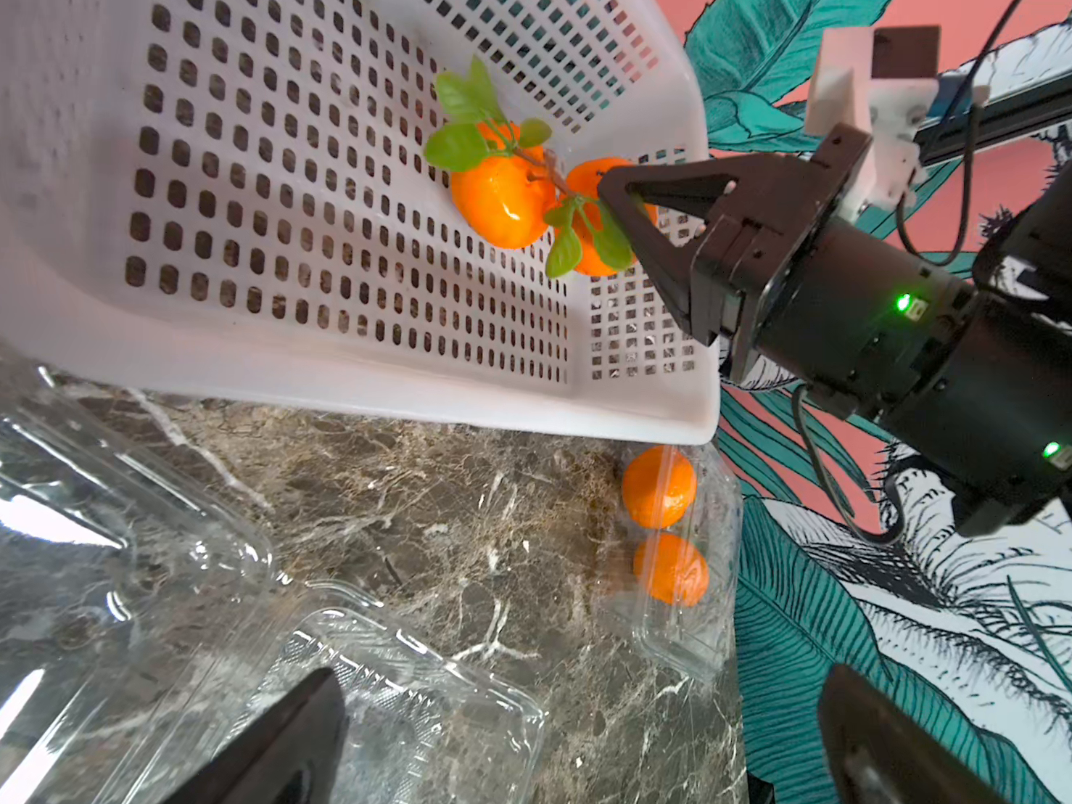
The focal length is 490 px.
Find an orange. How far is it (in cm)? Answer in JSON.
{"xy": [659, 477], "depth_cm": 37.2}
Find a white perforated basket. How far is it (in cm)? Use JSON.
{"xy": [171, 199], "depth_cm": 18.8}
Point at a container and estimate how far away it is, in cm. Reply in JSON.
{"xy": [104, 625], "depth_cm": 16.5}
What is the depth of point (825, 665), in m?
0.610
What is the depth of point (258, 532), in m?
0.204
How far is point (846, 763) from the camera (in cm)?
8.7
